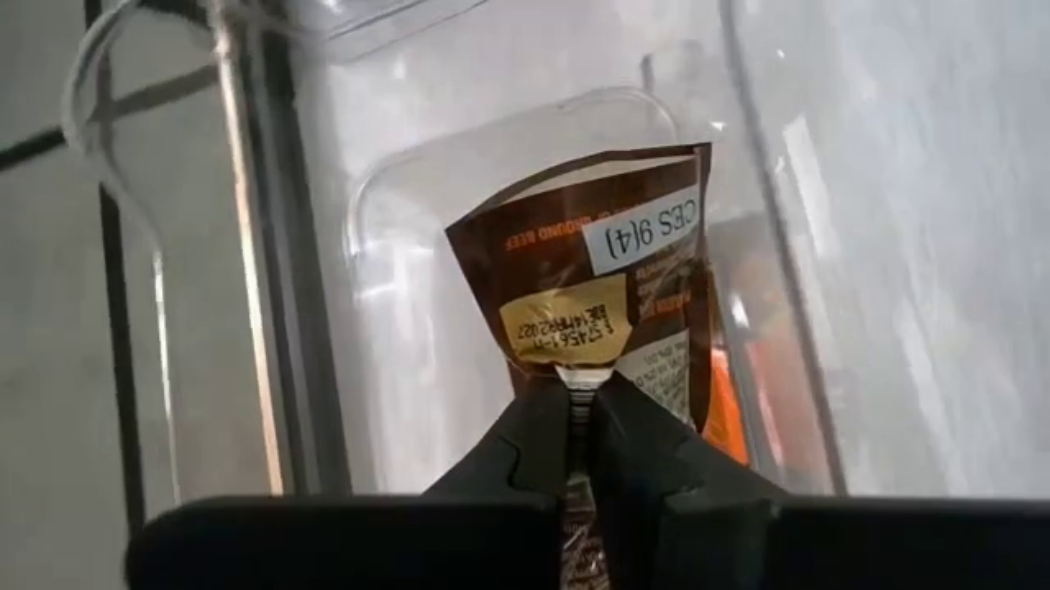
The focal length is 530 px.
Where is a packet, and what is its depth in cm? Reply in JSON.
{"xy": [599, 295], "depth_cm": 9.7}
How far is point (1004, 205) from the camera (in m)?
0.16
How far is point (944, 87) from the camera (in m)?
0.17
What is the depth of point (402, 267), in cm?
22.9
